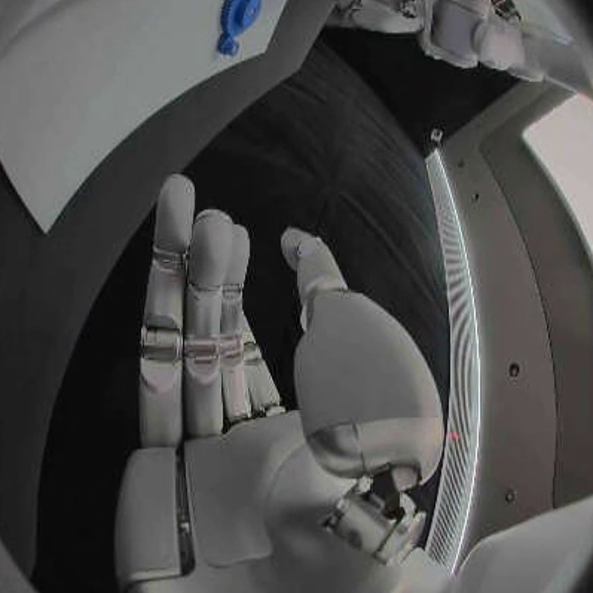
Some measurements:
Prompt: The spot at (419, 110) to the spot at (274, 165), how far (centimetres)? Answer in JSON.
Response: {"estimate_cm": 258.3}

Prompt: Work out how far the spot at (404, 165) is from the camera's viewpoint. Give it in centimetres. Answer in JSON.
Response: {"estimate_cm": 166.5}

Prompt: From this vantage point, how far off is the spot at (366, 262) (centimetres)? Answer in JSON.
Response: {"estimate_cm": 96.0}

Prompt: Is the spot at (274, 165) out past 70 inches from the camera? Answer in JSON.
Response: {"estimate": false}

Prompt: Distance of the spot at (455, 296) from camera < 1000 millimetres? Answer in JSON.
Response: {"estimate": false}

